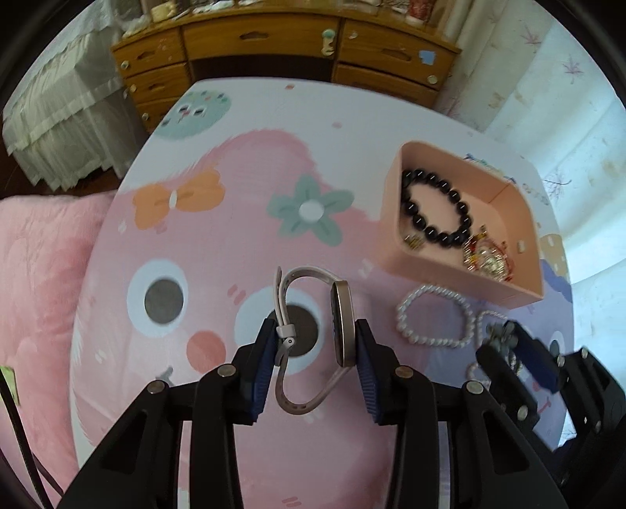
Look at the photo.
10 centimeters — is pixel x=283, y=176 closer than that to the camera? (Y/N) N
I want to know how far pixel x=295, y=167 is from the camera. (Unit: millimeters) approximately 228 millimeters
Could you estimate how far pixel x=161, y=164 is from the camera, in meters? approximately 0.221 meters
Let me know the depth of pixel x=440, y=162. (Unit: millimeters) approximately 210 millimeters
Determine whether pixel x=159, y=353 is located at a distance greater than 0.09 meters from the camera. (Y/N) Y
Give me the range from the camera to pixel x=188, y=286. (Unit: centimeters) approximately 18.2 centimeters
